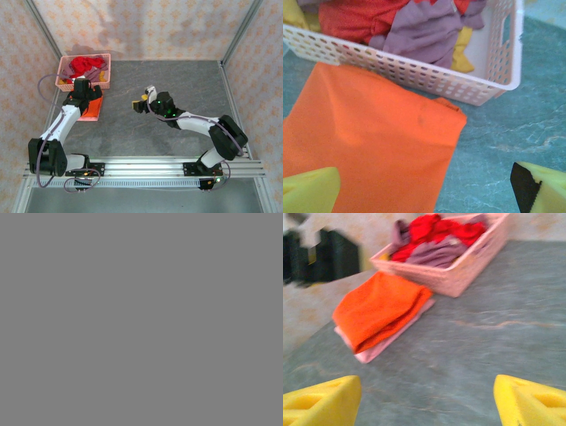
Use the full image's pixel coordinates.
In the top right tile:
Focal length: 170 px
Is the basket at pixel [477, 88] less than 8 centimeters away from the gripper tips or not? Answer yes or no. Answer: No.
